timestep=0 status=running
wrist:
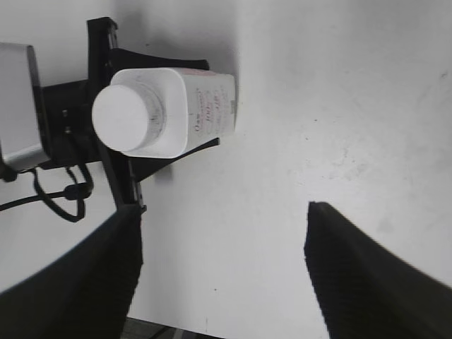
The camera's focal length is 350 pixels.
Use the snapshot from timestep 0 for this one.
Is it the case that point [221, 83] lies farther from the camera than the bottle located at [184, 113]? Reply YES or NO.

YES

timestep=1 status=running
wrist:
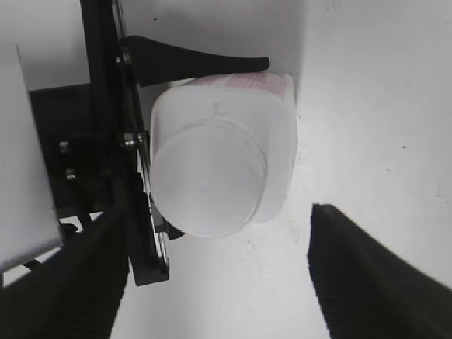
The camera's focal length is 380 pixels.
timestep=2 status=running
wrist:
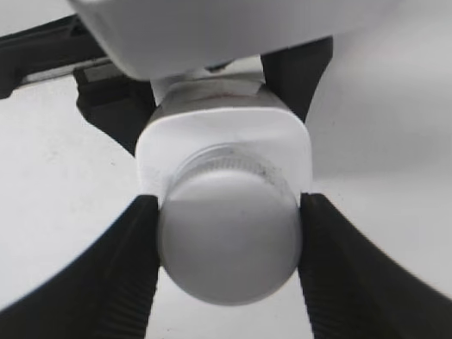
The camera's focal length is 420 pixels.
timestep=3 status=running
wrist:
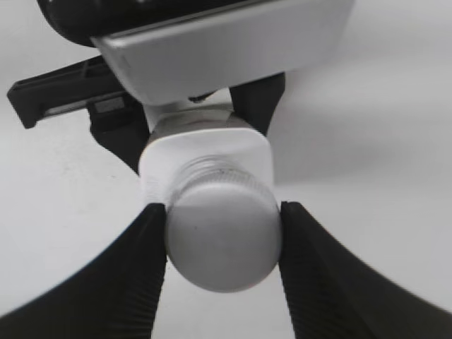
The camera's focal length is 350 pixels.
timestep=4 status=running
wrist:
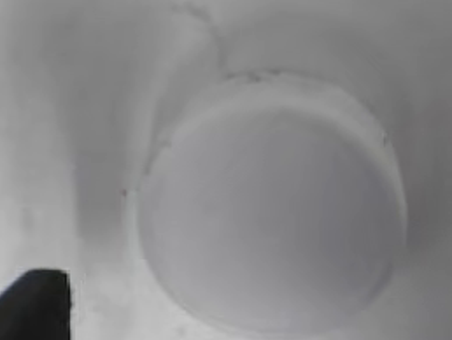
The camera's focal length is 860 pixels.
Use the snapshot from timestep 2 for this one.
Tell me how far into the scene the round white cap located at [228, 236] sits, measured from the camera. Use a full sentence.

From the lens, the round white cap located at [228, 236] is about 10.8 centimetres away.

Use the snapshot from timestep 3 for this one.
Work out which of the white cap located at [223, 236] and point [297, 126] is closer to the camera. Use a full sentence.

Of the white cap located at [223, 236] and point [297, 126], the camera is closer to the white cap located at [223, 236].

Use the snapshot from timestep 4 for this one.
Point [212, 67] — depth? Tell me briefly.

Point [212, 67] sits 12.1 centimetres from the camera.

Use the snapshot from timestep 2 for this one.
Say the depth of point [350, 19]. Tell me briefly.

Looking through the camera, point [350, 19] is about 8.6 centimetres away.

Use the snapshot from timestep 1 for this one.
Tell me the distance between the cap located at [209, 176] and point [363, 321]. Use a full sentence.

A string stretched from the cap located at [209, 176] to point [363, 321] would measure 6.0 centimetres.

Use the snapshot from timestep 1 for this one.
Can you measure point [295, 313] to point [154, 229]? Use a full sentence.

Measured in 3D, the distance from point [295, 313] to point [154, 229] is 13.7 centimetres.

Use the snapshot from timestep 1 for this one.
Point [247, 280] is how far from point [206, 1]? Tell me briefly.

The 3D distance between point [206, 1] and point [247, 280] comes to 19.3 centimetres.

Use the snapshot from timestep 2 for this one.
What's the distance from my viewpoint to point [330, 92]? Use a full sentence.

From where the picture was taken, point [330, 92] is about 22.4 centimetres away.

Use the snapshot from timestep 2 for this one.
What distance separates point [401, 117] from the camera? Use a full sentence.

Relative to the camera, point [401, 117] sits at a depth of 22.7 centimetres.

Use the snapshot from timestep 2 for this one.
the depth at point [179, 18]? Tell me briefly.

Looking through the camera, point [179, 18] is about 7.7 centimetres away.

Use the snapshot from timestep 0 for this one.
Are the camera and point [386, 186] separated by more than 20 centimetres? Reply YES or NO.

YES

